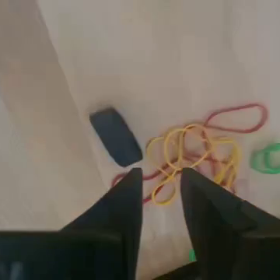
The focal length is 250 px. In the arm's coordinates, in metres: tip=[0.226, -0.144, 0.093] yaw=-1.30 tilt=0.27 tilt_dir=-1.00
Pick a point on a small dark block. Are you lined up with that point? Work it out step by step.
Small dark block: pixel (116, 136)
Where the gripper would land: (113, 127)
Gap right in the image ≈ 0.002 m
Gap up in the image ≈ -0.008 m
Image right, in the arm's axes = (cos(yaw), sin(yaw)) = (cos(-1.30), sin(-1.30)) = (0.267, -0.964)
Image up, in the arm's axes = (-sin(yaw), cos(yaw)) = (0.964, 0.267)
Move = gap right × image right + gap up × image up = 0.002 × (0.267, -0.964) + (-0.008) × (0.964, 0.267) = (-0.007, -0.004) m
Goal = tip + move = (0.226, -0.144) + (-0.007, -0.004) = (0.219, -0.148) m
Distance to move = √((-0.007)² + (-0.004)²) = 0.008 m
Lined up (within 0.02 m)? 0.008 < 0.02, so yes
